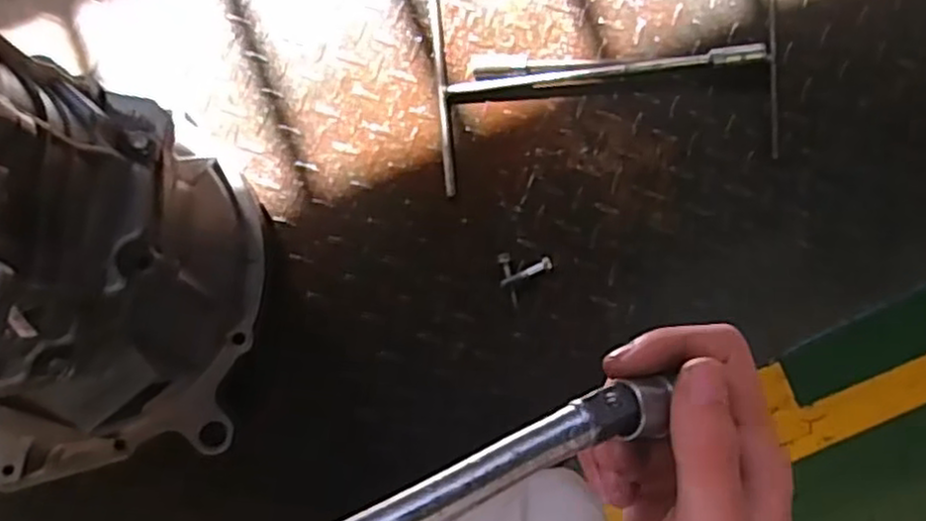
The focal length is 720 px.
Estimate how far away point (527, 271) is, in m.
0.657
